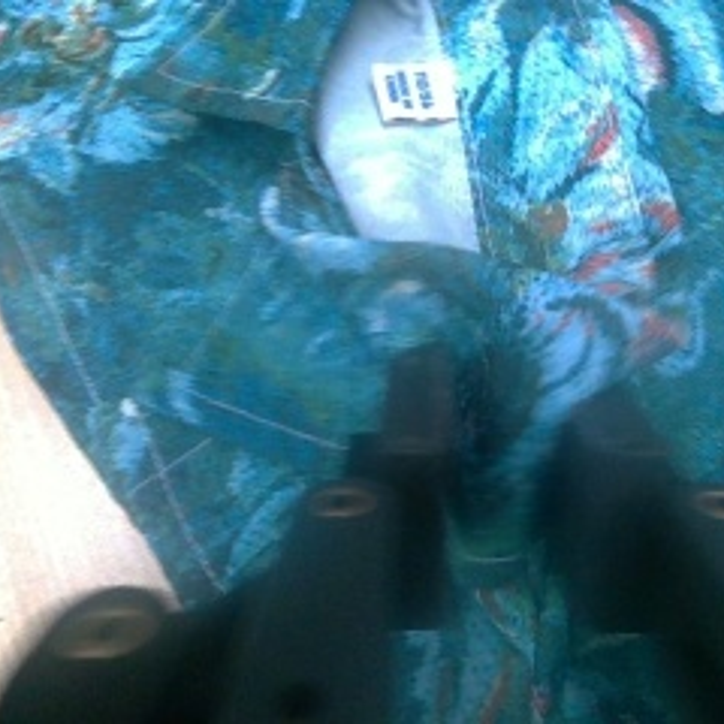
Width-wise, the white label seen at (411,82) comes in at 1.3 centimetres.
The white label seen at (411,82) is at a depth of 11.4 centimetres.
